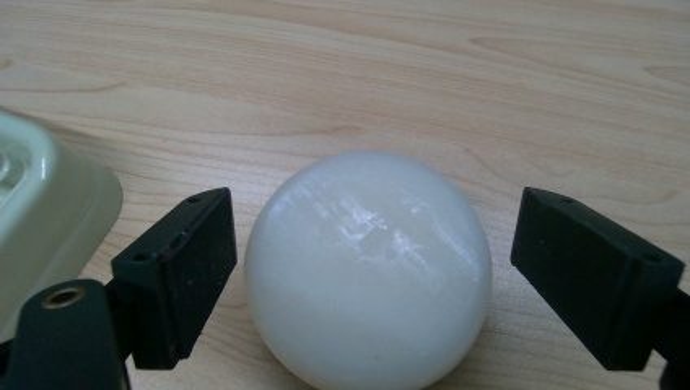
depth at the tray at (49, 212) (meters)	0.110
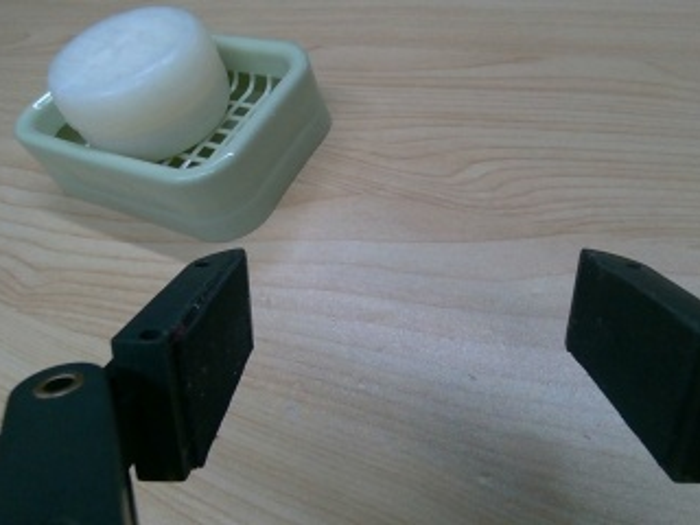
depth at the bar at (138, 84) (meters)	0.175
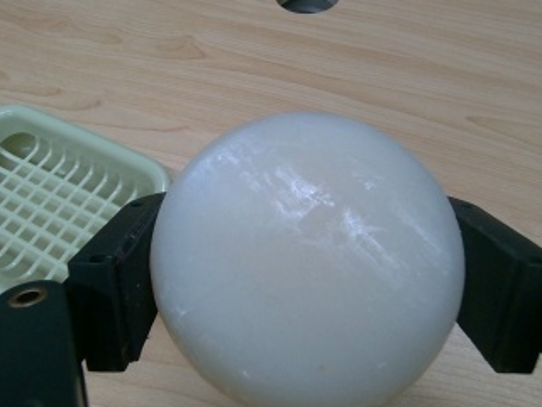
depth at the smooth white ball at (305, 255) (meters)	0.067
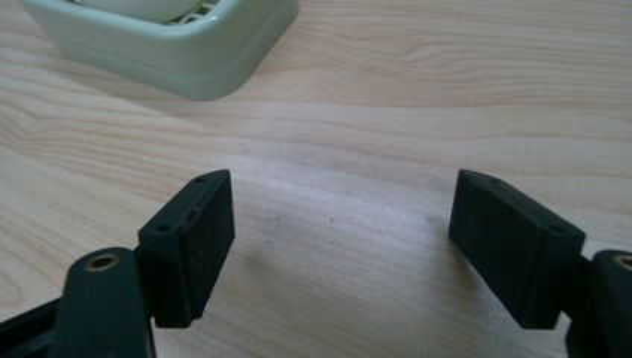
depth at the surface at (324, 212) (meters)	0.115
